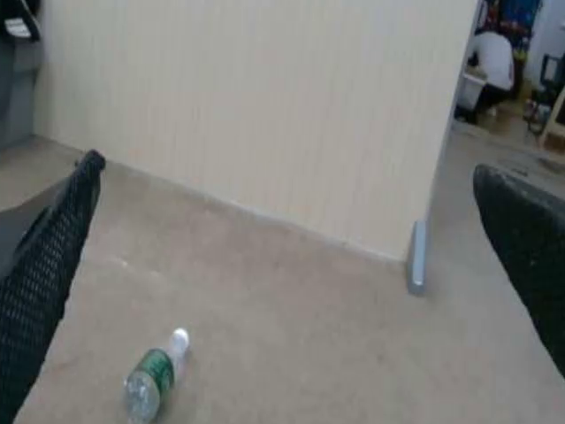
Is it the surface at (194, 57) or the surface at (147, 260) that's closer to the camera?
The surface at (147, 260).

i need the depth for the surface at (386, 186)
123.0 cm.

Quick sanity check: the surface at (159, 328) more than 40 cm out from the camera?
Yes.

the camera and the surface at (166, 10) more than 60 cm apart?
Yes.

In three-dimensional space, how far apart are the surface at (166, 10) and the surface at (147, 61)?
12.5 cm.

